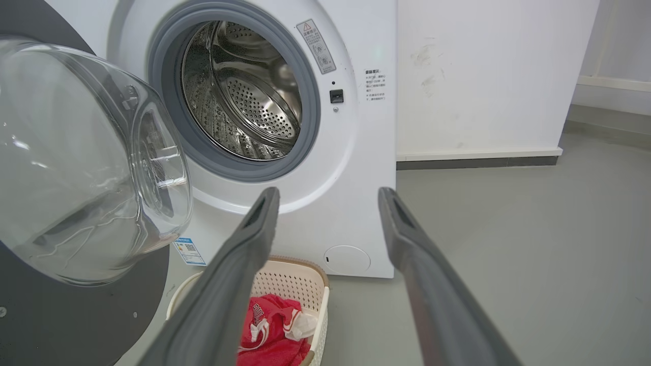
<question>At what distance from the camera does pixel (406, 70) appear?</question>
<answer>35.1 in from the camera.</answer>
<question>depth check: pixel (460, 259) beyond pixel (529, 199)?</question>
<answer>no</answer>
<question>Which has the larger distance to the camera, pixel (249, 70) or pixel (389, 27)?</question>
<answer>Pixel (249, 70) lies farther out.</answer>
<question>Depth to pixel (447, 13), please.</question>
<answer>It's roughly 31.1 in from the lens.</answer>
<question>How far are pixel (447, 13) and pixel (460, 259) from each other?</question>
<answer>Estimated: 29.9 in.</answer>
